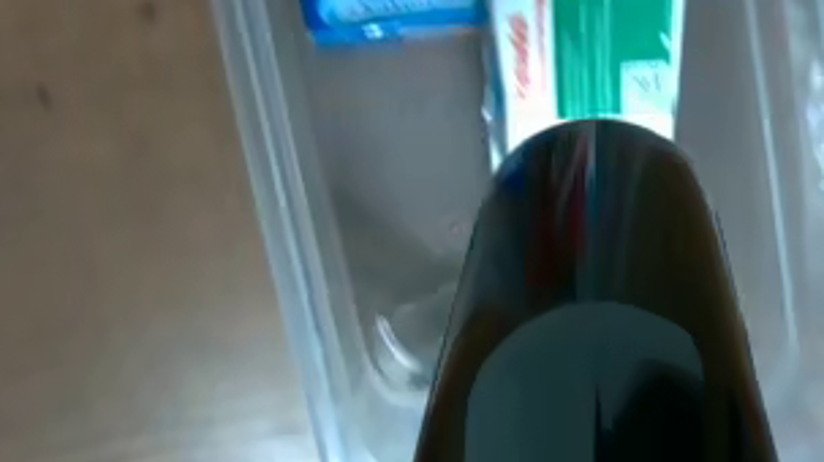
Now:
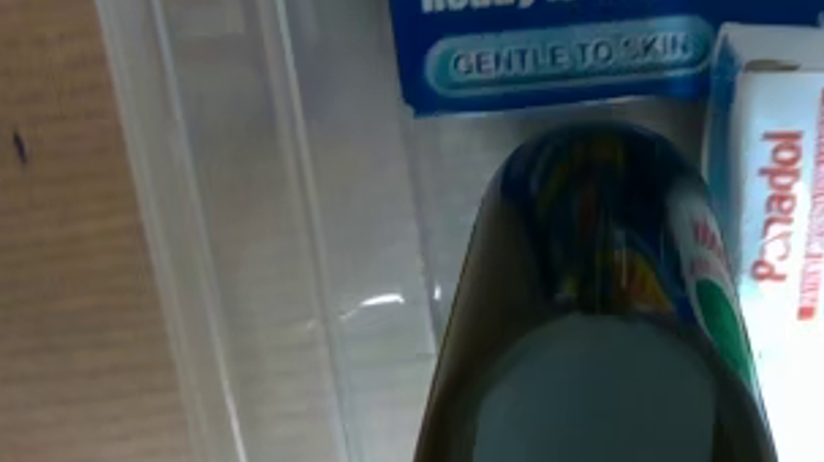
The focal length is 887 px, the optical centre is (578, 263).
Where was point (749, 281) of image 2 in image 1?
[514, 113]
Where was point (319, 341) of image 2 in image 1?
[255, 216]
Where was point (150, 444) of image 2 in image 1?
[139, 299]
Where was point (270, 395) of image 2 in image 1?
[223, 257]
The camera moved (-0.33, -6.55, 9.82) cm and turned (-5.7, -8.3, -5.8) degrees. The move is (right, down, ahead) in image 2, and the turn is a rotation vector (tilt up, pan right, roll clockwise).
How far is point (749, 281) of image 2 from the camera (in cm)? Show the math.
In image 1: (514, 113)
Lens distortion: small
Corrected for the turn = (514, 113) rotated by (5.7, 8.3, 5.8) degrees = (663, 21)
Shift in y = 21 - 281 = -260 px
Pixels from centre = 21 - 263 = -242 px
Depth = (focal length × move down - pixels from centre × move ahead) / shift = (887 × (-6.55) - (-242) × 9.82) / (-260) = (-5809.85 - (-2376.44)) / (-260) = -3433.41 / (-260) = 13.2 cm
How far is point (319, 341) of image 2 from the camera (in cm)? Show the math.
In image 1: (255, 216)
Lens distortion: small
Corrected for the turn = (255, 216) rotated by (5.7, 8.3, 5.8) degrees = (402, 105)
Shift in y = 105 - 341 = -236 px
Pixels from centre = 105 - 263 = -158 px
Depth = (focal length × move down - pixels from centre × move ahead) / shift = (887 × (-6.55) - (-158) × 9.82) / (-236) = (-5809.85 - (-1551.56)) / (-236) = -4258.29 / (-236) = 18.0 cm
